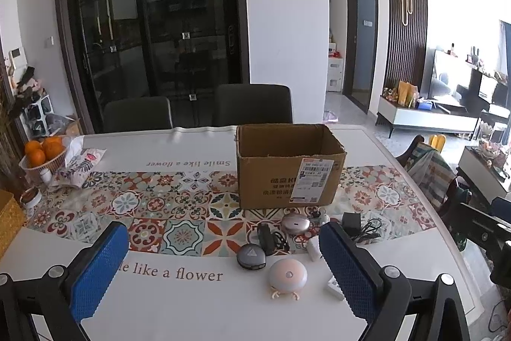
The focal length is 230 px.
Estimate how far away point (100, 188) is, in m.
0.64
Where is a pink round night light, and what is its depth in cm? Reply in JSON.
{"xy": [287, 275], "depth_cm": 35.8}
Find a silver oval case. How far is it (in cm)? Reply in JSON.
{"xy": [296, 223], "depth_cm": 46.2}
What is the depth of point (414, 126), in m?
2.06
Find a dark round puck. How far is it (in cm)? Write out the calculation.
Position in the image: (251, 256)
Edge pixels: (236, 256), (266, 256)
Span in the image = 266 − 236 = 30 px
Actual span ≈ 5.6 cm
Distance from the camera = focal length × actual span / span in the image = 230 × 5.6 / 30 = 42.9 cm
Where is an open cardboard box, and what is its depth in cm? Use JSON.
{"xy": [288, 165], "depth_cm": 46.1}
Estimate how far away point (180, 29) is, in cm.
155.9
